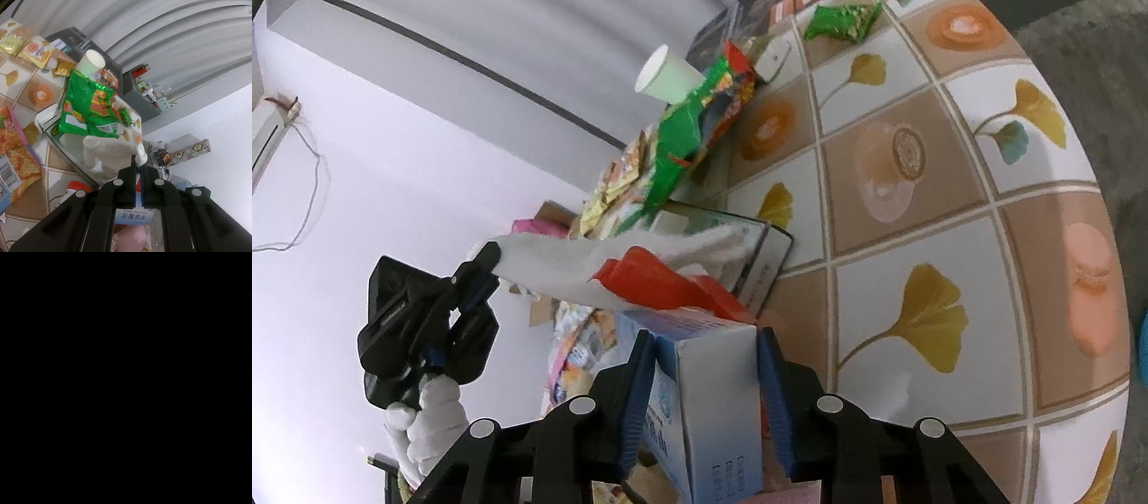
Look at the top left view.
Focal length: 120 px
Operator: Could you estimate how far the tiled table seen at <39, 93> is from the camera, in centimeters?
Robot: 20.8 centimeters
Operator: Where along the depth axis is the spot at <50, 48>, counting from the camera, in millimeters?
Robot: 253 millimeters
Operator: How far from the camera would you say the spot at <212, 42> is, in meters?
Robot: 0.746 meters
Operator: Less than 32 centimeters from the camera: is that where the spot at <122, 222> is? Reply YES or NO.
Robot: YES
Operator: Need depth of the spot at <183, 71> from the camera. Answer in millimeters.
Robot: 1163 millimeters
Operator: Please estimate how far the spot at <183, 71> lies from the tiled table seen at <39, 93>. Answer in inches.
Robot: 54.9 inches
